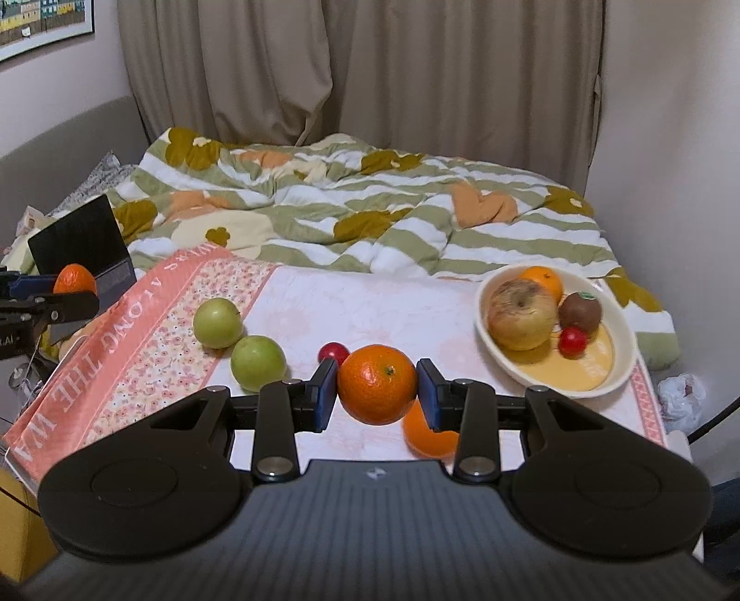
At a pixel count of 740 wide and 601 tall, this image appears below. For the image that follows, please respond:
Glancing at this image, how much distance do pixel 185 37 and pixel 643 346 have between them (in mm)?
1877

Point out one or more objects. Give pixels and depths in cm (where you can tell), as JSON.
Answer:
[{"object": "wrinkled yellow-brown apple", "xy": [521, 312], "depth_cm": 30.3}, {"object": "orange", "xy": [544, 280]}, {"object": "red cherry tomato", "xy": [333, 352]}, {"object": "brown kiwi", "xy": [581, 311], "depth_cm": 33.2}, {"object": "small red tomato", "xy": [572, 341], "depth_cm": 31.7}, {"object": "laptop", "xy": [86, 241], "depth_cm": 70.6}]

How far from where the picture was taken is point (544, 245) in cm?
81.2

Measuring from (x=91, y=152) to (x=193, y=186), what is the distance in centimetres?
67.3

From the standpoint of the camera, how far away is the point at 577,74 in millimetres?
1023

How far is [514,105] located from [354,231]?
0.949m

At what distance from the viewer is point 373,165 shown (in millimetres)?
1169

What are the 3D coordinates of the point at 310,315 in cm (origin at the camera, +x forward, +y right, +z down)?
(38.4, -7.2, 3.5)

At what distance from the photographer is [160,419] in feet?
0.232

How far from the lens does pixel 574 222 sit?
89.6 centimetres

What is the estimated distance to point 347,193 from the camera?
1.018m

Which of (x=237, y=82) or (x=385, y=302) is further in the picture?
(x=237, y=82)

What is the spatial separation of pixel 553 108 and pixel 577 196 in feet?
1.406

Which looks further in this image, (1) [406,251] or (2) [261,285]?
(1) [406,251]

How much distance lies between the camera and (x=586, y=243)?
0.806 metres

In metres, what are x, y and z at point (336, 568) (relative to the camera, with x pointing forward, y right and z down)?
(0.034, -0.005, 0.038)

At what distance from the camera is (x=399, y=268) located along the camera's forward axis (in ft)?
2.311

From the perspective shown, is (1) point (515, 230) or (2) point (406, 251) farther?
(1) point (515, 230)
